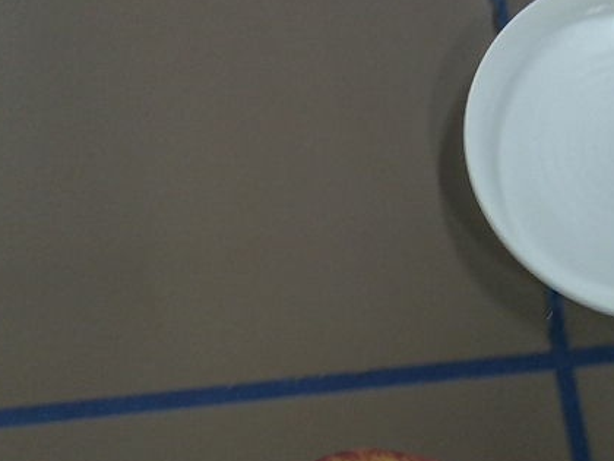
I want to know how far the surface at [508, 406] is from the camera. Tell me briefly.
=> I'd say 33.6 cm.
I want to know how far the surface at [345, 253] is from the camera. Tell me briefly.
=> I'd say 35.7 cm.
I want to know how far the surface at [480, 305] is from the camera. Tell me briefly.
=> I'd say 34.6 cm.
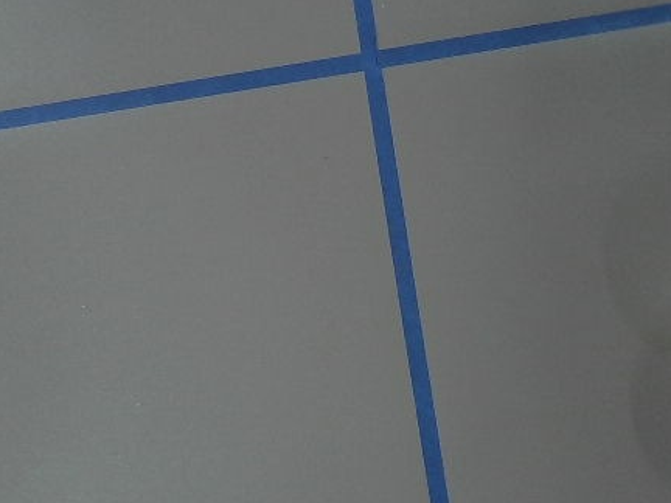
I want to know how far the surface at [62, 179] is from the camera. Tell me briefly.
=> I'd say 38.9 cm.
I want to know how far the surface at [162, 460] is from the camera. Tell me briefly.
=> I'd say 39.1 cm.
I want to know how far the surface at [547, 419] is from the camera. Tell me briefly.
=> I'd say 39.4 cm.
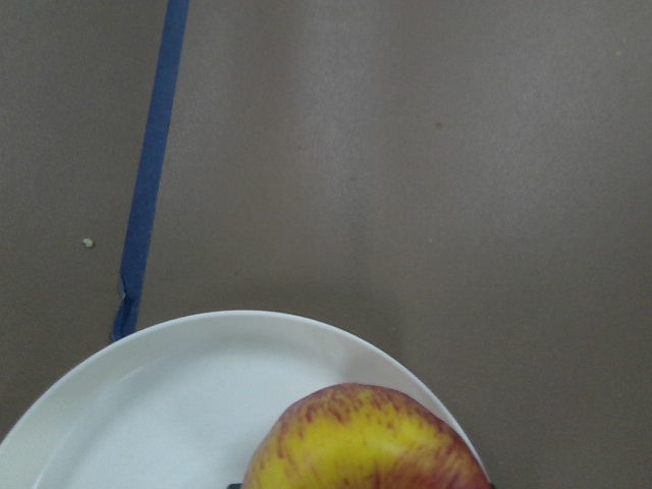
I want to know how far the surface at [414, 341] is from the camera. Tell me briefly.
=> I'd say 19.3 cm.
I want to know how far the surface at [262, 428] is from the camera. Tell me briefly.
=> I'd say 17.9 cm.
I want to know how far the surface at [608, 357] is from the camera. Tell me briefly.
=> I'd say 19.5 cm.
